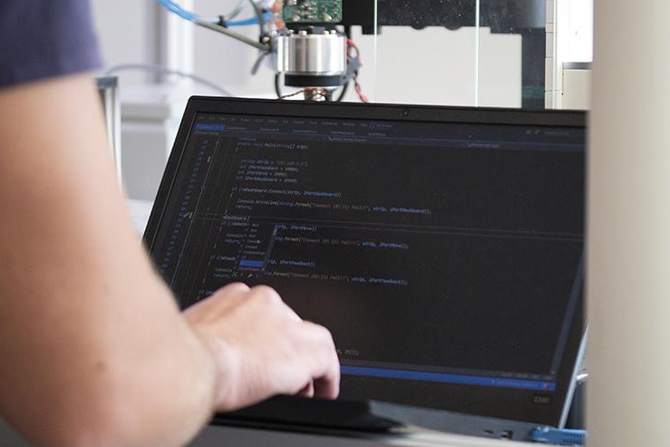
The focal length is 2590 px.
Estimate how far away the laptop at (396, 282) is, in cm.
221.7
